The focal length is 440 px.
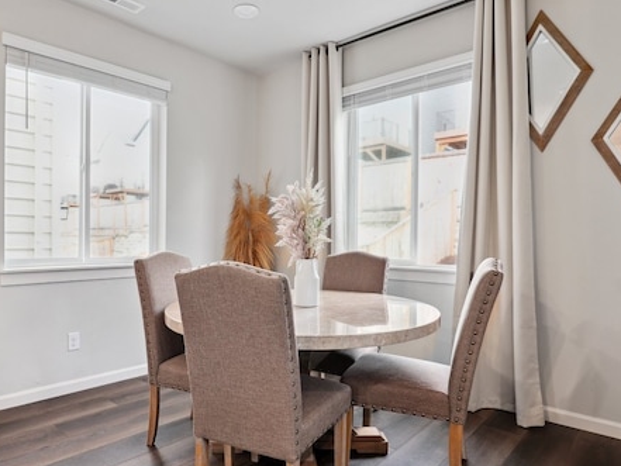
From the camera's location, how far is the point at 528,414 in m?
2.67

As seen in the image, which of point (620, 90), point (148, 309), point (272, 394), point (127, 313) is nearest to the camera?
point (272, 394)

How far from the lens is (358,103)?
3.67 m

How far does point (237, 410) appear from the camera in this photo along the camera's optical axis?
59.6 inches

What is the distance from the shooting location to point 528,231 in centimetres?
275

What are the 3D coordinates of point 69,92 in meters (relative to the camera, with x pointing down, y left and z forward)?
(-1.01, 1.73, 3.02)

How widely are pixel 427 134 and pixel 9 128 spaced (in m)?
2.90

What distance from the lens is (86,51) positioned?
10.00 ft

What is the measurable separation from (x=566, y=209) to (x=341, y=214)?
1559mm

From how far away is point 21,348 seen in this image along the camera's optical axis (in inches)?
106

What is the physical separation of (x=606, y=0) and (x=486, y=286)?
6.59 feet

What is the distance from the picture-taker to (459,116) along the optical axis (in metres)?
3.24

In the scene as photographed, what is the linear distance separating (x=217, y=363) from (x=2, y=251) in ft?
6.55

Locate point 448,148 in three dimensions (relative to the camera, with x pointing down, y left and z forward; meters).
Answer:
(-0.61, -0.99, 3.28)

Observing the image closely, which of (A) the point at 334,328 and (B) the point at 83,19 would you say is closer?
(A) the point at 334,328

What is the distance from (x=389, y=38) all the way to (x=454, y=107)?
2.55ft

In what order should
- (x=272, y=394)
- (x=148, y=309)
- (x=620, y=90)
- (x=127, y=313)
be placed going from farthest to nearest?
(x=127, y=313), (x=620, y=90), (x=148, y=309), (x=272, y=394)

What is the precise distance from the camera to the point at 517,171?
277 cm

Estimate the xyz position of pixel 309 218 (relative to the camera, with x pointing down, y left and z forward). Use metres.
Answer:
(-0.07, 0.01, 2.09)

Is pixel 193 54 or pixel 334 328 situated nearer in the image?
pixel 334 328

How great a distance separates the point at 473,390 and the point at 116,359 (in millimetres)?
2544

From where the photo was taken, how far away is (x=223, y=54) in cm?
386

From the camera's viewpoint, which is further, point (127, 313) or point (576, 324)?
point (127, 313)
